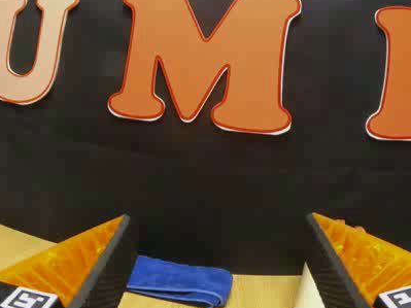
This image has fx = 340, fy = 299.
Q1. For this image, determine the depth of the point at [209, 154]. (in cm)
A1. 59.1

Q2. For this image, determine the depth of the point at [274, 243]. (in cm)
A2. 61.4

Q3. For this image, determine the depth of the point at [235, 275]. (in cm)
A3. 65.0

